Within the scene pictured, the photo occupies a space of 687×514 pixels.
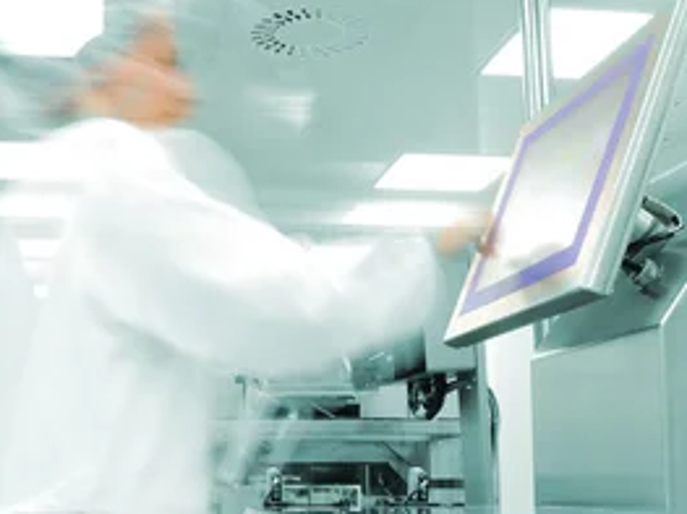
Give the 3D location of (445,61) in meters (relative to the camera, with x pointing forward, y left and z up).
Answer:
(3.58, -0.34, 0.67)

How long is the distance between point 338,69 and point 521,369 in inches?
65.4

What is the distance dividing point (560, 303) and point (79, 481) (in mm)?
597

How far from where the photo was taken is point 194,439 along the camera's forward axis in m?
1.24

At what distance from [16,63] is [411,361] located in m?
0.92

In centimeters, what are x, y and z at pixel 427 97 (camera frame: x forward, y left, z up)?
(394, -31, 60)

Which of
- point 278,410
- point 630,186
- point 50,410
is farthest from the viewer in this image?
point 278,410

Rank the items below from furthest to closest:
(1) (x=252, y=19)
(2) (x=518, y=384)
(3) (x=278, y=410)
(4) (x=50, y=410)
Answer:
(2) (x=518, y=384) > (1) (x=252, y=19) > (3) (x=278, y=410) > (4) (x=50, y=410)

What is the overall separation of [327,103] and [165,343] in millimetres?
2842

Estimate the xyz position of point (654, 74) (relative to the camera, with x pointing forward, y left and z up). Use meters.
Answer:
(0.96, -0.28, 0.16)

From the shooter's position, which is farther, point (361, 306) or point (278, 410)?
point (278, 410)

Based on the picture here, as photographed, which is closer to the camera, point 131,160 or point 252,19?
point 131,160

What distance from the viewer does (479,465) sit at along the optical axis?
1971mm

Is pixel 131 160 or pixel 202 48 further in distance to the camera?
pixel 202 48

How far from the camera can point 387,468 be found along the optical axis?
2.30 meters

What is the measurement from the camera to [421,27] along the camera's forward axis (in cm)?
331

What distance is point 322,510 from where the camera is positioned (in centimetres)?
215

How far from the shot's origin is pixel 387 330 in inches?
50.5

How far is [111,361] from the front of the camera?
122 centimetres

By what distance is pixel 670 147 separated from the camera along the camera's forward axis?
4.68 m

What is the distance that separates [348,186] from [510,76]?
1.59 m

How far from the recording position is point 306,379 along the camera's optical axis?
6.80 ft

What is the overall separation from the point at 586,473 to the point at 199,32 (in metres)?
0.86
